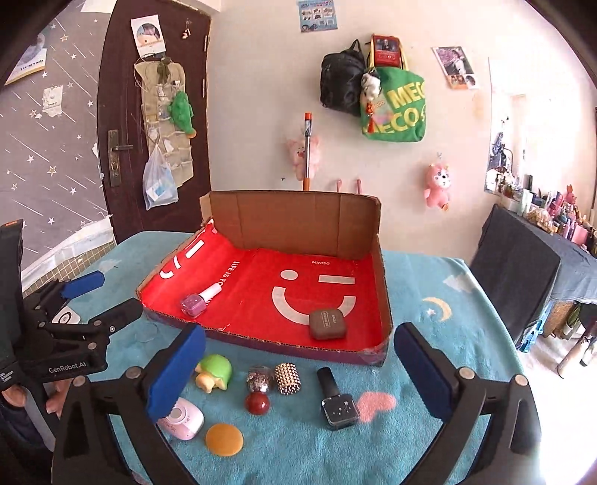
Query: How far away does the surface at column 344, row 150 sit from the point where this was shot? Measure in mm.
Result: 1131 mm.
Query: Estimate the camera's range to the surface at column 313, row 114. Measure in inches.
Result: 42.1 in.
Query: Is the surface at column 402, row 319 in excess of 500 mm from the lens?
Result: No.
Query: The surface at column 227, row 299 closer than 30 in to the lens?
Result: Yes.
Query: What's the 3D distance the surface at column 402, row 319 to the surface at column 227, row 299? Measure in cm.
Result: 28.2 cm.
